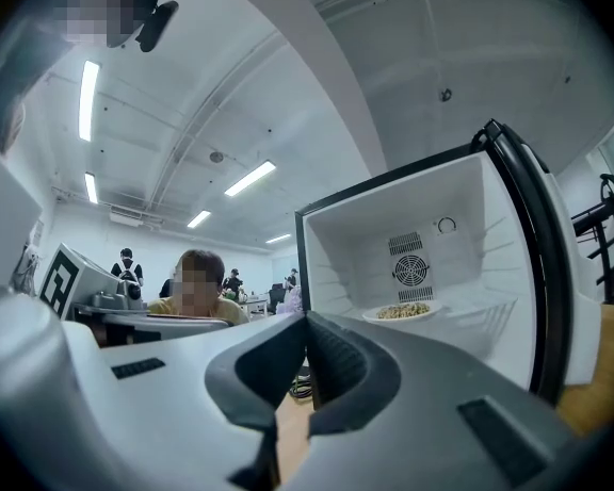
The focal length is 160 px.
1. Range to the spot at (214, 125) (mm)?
1962 mm
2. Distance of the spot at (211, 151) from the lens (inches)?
95.7 in
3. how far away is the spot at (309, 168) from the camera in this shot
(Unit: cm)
322.2 cm
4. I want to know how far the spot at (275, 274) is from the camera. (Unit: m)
5.453 m
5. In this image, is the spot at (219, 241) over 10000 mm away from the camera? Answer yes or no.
no
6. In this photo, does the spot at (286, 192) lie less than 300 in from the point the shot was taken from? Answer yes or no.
yes
